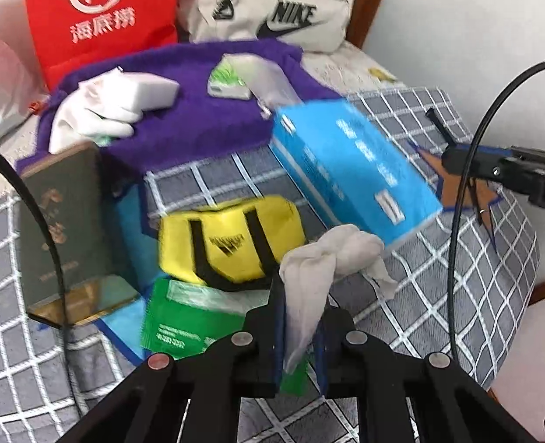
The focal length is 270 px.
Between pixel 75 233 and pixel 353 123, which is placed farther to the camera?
pixel 353 123

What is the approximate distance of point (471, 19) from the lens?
1.075 ft

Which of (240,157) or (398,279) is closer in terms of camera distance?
(398,279)

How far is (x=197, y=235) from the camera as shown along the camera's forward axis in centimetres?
19.5

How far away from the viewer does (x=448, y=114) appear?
39.7 cm

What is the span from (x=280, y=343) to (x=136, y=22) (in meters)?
0.415

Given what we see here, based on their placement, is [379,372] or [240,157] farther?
[240,157]

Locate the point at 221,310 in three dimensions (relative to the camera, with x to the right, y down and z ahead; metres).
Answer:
(-0.034, 0.058, 0.168)

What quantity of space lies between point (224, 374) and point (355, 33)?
815mm

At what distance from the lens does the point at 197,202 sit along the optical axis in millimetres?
228

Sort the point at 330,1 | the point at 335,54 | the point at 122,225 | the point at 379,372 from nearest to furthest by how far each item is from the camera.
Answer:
the point at 379,372 < the point at 122,225 < the point at 330,1 < the point at 335,54

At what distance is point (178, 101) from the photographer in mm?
288

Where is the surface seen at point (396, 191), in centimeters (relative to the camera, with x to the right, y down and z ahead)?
(9.7, -2.3, 19.4)

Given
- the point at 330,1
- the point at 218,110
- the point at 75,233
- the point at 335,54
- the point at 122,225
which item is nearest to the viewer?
the point at 75,233

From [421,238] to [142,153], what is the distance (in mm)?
280

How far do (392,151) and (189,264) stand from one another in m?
0.195

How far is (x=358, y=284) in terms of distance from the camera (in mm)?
211

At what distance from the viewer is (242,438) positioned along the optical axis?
0.459 ft

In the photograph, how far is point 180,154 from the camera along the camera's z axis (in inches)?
9.23

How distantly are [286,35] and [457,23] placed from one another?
402 millimetres

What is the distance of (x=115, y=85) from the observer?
0.207 m

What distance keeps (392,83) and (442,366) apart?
514mm

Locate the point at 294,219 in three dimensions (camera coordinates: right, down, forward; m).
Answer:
(0.017, -0.001, 0.207)
